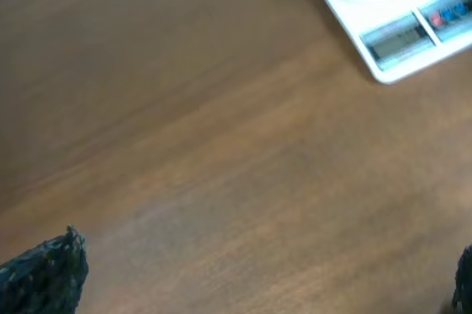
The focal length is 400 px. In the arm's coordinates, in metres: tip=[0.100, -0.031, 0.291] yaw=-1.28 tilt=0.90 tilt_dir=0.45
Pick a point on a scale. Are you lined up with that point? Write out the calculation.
Scale: pixel (416, 14)
Where the gripper would land if lowered vertically: (340, 293)
Error right in the picture ≈ 0.102 m
Error up in the picture ≈ 0.290 m
Picture right, in the arm's axes = (cos(yaw), sin(yaw)) = (cos(-1.28), sin(-1.28)) = (0.287, -0.958)
Picture up, in the arm's axes = (-sin(yaw), cos(yaw)) = (0.958, 0.287)
Move = error right · picture right + error up · picture up = 0.102 · (0.287, -0.958) + 0.290 · (0.958, 0.287) = (0.307, -0.014) m
New position = tip + move = (0.100, -0.031) + (0.307, -0.014) = (0.407, -0.045) m
Distance to move = √(0.307² + (-0.014)²) = 0.307 m
Lined up (within 0.02 m)? 0.307 ≥ 0.02, so no
